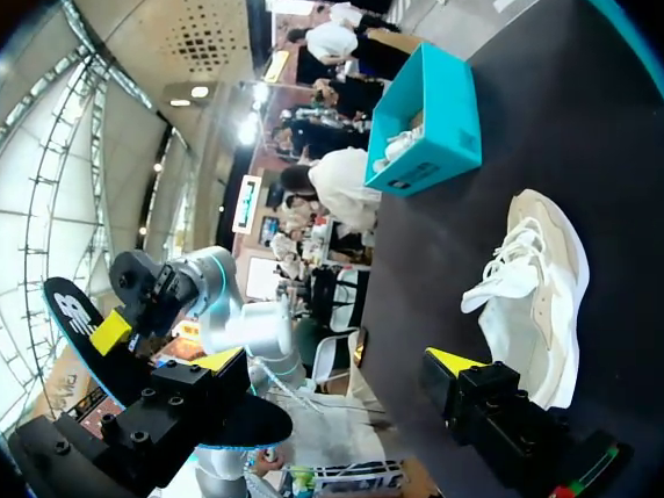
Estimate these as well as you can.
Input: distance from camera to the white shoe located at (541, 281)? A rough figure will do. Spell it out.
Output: seventeen centimetres
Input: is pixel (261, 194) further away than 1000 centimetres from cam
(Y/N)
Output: N
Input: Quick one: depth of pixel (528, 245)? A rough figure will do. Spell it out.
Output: twenty centimetres
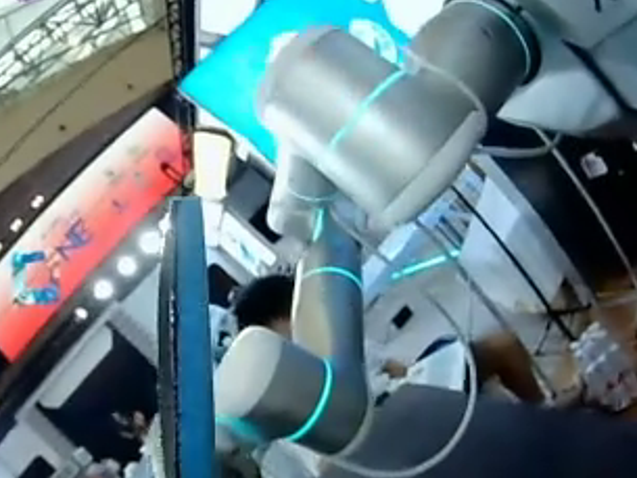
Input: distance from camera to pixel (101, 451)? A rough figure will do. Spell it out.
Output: five hundred eight centimetres
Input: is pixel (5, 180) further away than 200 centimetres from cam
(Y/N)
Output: Y
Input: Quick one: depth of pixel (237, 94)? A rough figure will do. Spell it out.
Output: one hundred thirty-eight centimetres
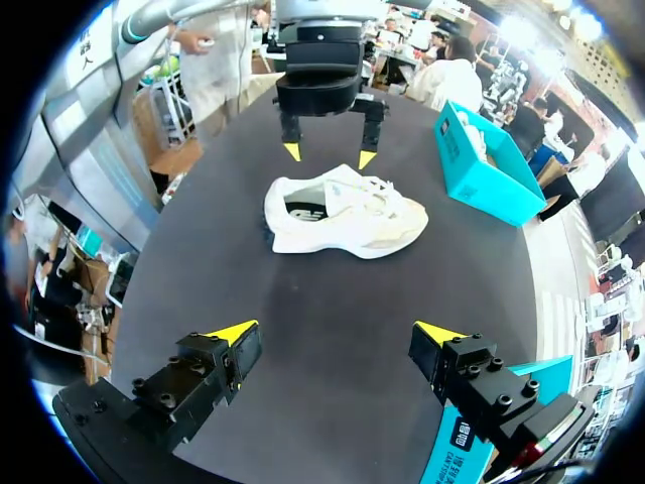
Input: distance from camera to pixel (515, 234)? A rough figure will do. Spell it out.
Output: forty-seven centimetres
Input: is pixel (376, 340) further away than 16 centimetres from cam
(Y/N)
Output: Y
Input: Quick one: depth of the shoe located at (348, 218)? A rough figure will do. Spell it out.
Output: twenty-eight centimetres
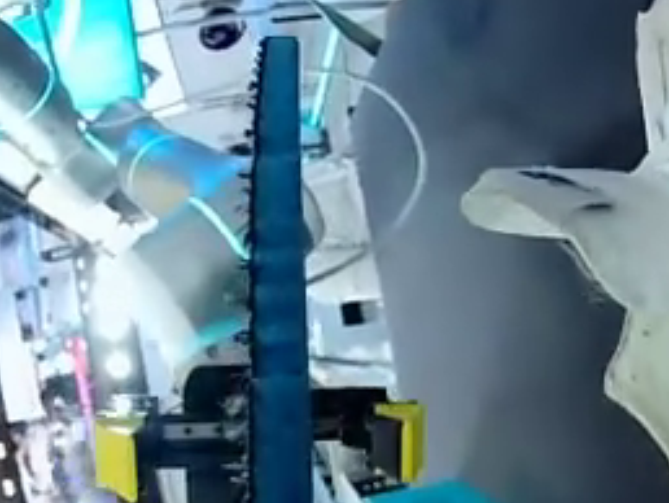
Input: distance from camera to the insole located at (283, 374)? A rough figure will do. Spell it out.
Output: seven centimetres
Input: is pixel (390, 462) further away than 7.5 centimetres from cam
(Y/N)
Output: Y
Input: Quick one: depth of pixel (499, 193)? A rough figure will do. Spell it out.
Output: sixteen centimetres
